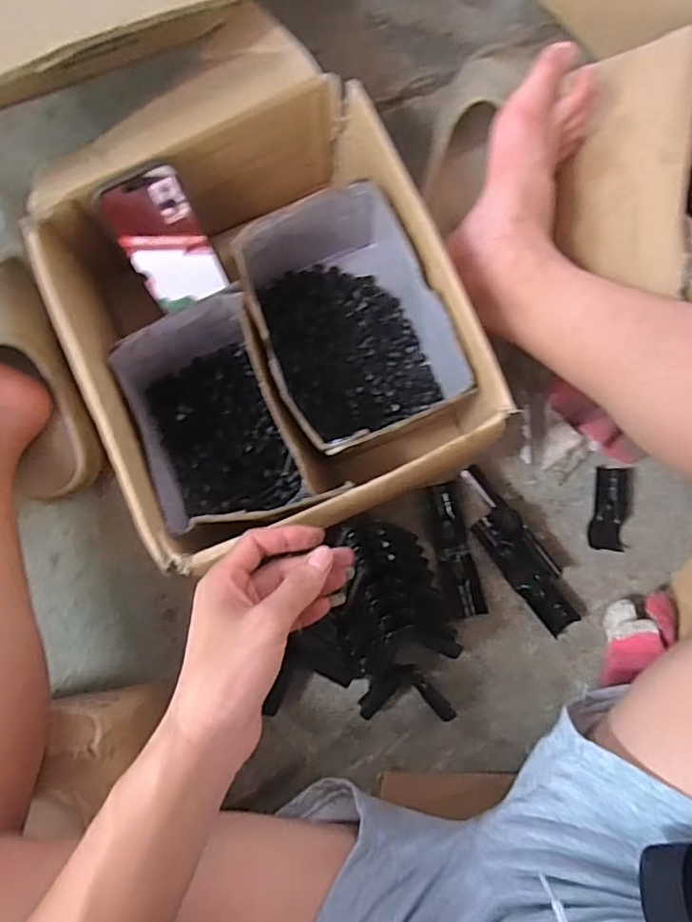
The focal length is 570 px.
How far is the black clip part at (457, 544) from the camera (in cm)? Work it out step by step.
Opposite edges: (435, 486), (469, 618)
Actual size ≈ 13.2 cm
Size in the image = √((469 − 435)² + (618 − 486)²) = 136 px
Distance from the camera = focal length × actual size ÷ size in the image = 570 × 13.2 ÷ 136 = 55.3 cm
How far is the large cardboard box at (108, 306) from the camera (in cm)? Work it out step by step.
Opposite edges: (179, 84), (356, 516)
Actual size ≈ 42.0 cm
Size in the image = √((356 − 179)² + (516 − 84)²) = 467 px
Distance from the camera = focal length × actual size ÷ size in the image = 570 × 42.0 ÷ 467 = 51.3 cm
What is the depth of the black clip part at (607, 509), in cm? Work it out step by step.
Opposite edges: (617, 467), (604, 550)
Actual size ≈ 8.2 cm
Size in the image = √((617 − 604)² + (550 − 467)²) = 84 px
Distance from the camera = focal length × actual size ÷ size in the image = 570 × 8.2 ÷ 84 = 55.6 cm
